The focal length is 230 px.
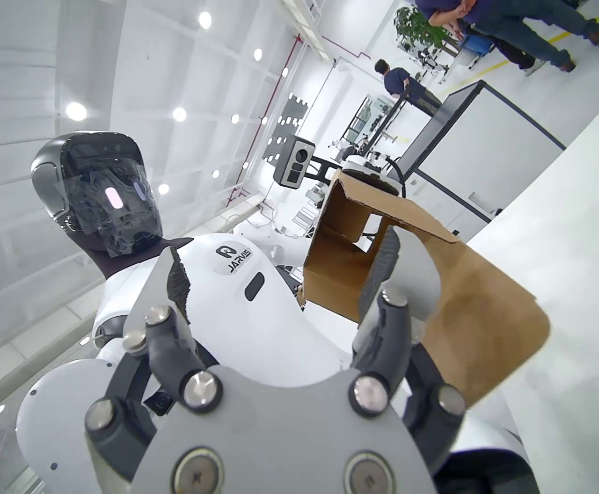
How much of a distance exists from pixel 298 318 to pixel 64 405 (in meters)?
0.319

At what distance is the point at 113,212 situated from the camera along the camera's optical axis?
0.370 metres

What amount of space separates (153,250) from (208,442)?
16.91 inches

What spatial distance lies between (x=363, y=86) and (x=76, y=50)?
583.8cm

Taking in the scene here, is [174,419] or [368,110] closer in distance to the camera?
[174,419]

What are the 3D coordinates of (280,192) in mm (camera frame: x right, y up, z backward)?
(-272, 1528, -7212)

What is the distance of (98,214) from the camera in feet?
1.175

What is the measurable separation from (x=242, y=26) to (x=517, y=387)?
6.156 meters

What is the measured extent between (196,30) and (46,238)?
418.7cm

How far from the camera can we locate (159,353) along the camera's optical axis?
71 mm

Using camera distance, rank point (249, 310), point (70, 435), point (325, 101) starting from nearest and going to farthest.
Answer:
point (70, 435), point (249, 310), point (325, 101)

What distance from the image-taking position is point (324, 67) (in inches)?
232.18

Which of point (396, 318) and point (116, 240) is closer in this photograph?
point (396, 318)

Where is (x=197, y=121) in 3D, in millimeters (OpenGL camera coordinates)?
(-1818, 2416, -4478)

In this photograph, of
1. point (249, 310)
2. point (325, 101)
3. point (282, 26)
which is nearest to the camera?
point (249, 310)

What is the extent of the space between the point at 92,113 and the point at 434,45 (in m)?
6.560

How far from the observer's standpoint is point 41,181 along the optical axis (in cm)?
33.7

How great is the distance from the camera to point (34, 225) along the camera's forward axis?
3090mm

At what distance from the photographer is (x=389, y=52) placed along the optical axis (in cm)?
507.1

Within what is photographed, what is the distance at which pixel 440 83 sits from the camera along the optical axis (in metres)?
4.729

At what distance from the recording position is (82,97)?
297.3cm

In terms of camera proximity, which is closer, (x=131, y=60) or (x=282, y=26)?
(x=131, y=60)

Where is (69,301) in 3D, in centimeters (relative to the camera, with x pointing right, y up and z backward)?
(-424.0, -117.5, -423.1)
